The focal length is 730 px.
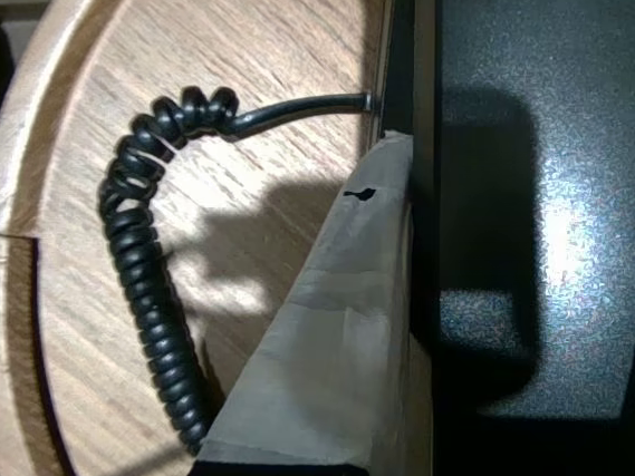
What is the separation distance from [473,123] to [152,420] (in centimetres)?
21.4

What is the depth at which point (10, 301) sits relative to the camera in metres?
0.269

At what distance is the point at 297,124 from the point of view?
271 millimetres

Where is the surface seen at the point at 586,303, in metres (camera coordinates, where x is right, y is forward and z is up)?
(0.034, 0.088, -0.008)

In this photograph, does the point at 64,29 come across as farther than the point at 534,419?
Yes

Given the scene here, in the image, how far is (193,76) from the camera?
10.73 inches

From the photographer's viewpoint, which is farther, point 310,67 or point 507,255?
point 310,67

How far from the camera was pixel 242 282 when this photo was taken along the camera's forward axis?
0.908 ft

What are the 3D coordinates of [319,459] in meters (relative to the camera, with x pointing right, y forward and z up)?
(0.001, 0.063, -0.018)

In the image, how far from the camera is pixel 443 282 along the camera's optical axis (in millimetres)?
91

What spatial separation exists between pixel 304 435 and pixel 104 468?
229mm

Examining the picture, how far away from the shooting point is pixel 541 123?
0.090 m

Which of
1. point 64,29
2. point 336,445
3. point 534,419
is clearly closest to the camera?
point 336,445

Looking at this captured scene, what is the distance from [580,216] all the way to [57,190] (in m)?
0.221

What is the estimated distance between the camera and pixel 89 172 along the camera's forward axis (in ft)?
0.894

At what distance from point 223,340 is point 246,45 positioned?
0.108 m

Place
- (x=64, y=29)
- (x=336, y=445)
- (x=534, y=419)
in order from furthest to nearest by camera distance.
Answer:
(x=64, y=29)
(x=534, y=419)
(x=336, y=445)

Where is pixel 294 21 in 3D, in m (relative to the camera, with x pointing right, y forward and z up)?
(-0.008, 0.272, 0.080)

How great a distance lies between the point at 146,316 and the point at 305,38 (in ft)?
0.371

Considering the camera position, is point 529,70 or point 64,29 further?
point 64,29

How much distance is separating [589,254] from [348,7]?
20.1 cm

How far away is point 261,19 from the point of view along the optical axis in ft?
0.894

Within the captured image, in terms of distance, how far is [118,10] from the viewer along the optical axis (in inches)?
10.86
